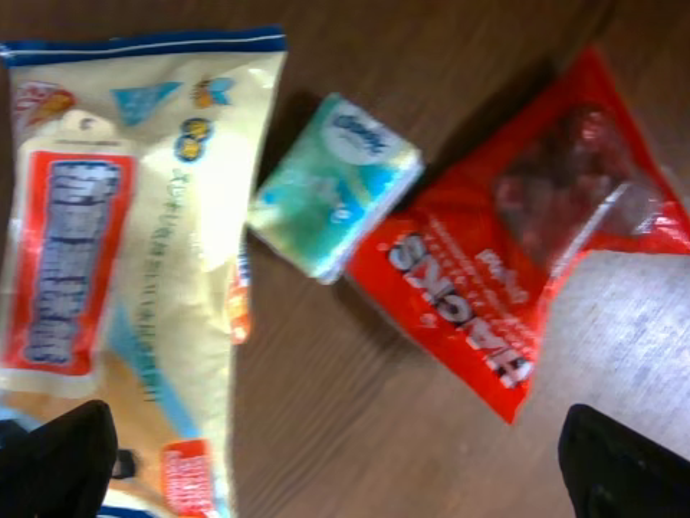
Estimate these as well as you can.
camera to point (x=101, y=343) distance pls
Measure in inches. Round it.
about 7 in
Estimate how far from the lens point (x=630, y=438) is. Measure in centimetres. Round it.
about 8 cm
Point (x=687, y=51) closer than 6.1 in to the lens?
no
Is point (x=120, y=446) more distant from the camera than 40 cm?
no
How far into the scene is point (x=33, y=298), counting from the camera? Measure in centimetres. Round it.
about 17 cm
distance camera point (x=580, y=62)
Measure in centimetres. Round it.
about 23 cm
